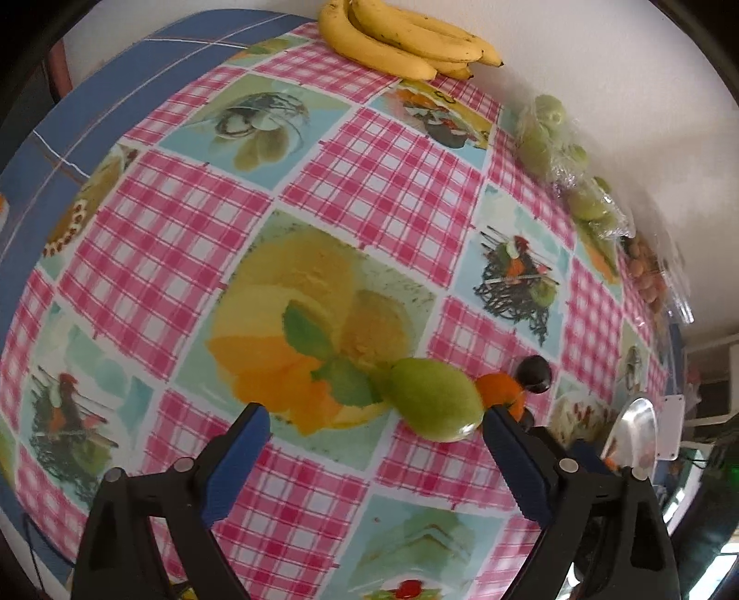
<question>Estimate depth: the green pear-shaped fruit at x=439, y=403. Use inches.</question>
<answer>Approximately 4.9in.</answer>
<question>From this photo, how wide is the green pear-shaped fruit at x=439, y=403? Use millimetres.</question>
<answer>I'd estimate 36mm.</answer>
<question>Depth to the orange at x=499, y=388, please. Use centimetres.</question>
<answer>14.3cm or so.</answer>
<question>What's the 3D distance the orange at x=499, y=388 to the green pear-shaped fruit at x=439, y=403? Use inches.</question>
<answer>It's about 1.7in.</answer>
